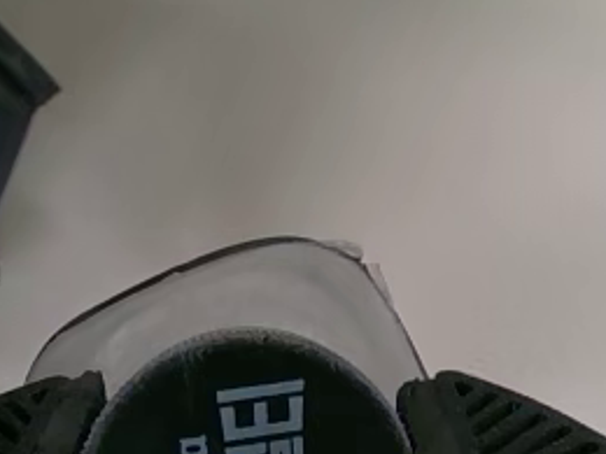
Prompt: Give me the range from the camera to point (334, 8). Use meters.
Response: Around 0.414 m.

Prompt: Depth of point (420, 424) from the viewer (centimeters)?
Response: 10.3 cm or so.

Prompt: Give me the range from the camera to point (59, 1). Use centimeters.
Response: Roughly 40.4 cm from the viewpoint.

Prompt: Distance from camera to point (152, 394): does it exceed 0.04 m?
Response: Yes

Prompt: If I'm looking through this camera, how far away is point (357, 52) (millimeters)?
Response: Point (357, 52) sits about 410 mm away.

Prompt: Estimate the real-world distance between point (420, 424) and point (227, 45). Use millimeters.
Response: That's roughly 321 mm.

